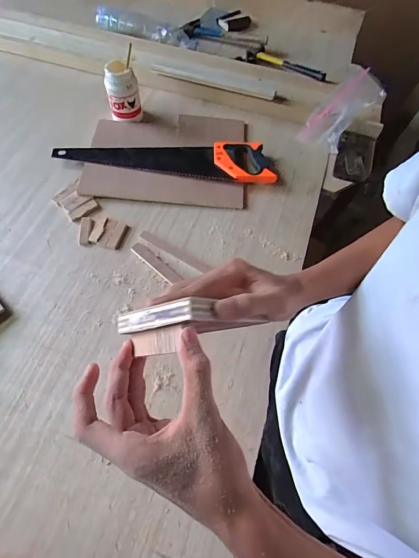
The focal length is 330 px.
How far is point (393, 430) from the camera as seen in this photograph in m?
0.293

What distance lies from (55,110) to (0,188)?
272 millimetres

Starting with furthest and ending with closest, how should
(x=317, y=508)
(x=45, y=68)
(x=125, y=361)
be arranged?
1. (x=45, y=68)
2. (x=317, y=508)
3. (x=125, y=361)

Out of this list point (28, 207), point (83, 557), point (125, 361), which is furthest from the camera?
point (28, 207)

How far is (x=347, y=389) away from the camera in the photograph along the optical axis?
370 mm

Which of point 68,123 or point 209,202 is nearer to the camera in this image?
point 209,202

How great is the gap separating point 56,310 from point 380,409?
55.9 cm

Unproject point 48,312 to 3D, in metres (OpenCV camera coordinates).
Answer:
(-0.306, 0.064, 0.626)

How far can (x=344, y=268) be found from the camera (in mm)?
365

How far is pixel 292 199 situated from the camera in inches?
30.70

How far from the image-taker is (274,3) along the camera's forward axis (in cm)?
103.7

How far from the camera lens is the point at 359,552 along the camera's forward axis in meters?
0.369

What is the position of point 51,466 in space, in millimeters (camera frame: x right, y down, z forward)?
(-245, 293, 514)

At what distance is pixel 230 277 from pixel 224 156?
22.18 inches

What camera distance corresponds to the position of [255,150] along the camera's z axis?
801mm

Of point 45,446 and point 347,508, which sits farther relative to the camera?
point 45,446

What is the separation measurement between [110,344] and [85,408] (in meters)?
0.374

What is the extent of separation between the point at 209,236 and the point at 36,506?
0.550 metres

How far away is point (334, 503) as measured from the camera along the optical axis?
380 millimetres

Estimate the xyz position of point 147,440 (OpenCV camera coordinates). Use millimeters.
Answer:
(-43, 111, 226)

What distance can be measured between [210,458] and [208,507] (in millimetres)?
31

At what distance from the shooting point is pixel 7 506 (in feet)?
1.588
